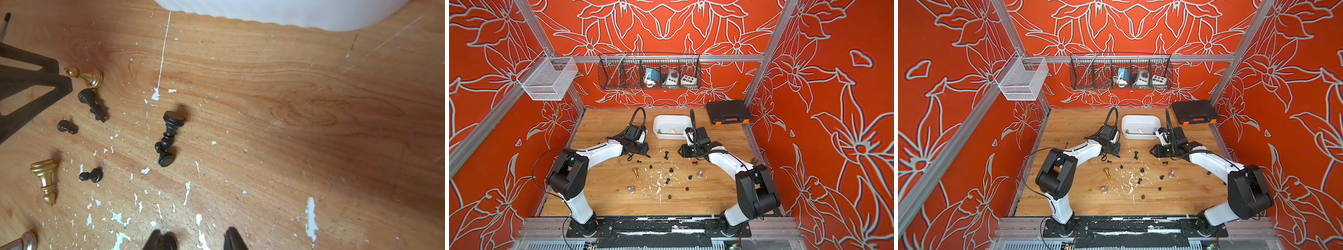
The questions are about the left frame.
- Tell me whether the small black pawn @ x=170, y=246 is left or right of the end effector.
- Left.
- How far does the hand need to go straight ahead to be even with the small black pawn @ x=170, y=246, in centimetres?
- 6.1 cm.
